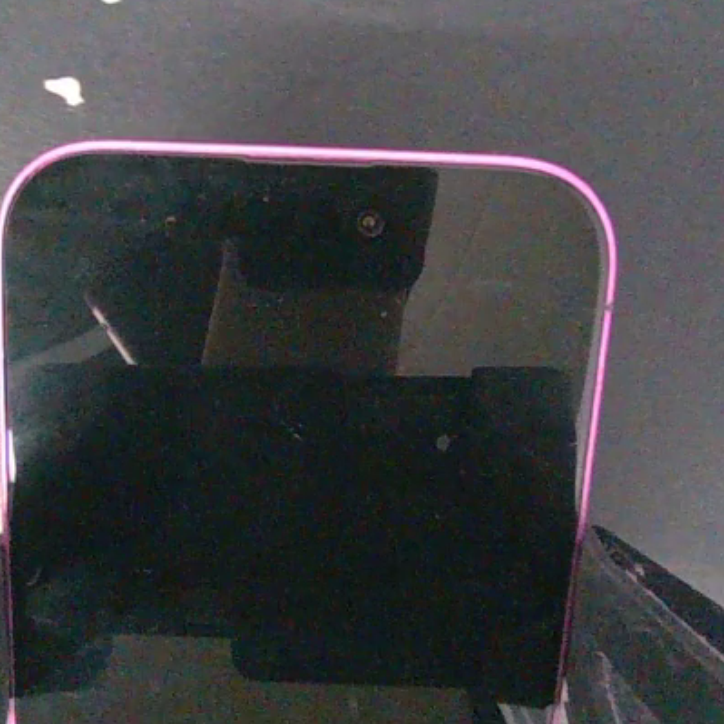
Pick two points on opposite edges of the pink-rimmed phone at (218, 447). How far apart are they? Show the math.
Real span ≈ 7.2 cm
Edge pixels: (4, 447), (594, 447)
Span in pixels = 594 − 4 = 590 px
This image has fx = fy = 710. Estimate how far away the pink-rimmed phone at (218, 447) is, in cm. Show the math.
Depth = focal length × real span / span in pixels = 710 × 7.2 / 590 = 8.7 cm
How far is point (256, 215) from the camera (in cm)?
8.5
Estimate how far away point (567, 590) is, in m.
0.073
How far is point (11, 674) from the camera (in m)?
0.072
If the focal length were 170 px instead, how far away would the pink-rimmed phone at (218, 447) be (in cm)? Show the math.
Depth = focal length × real span / span in pixels = 170 × 7.2 / 590 = 2.1 cm
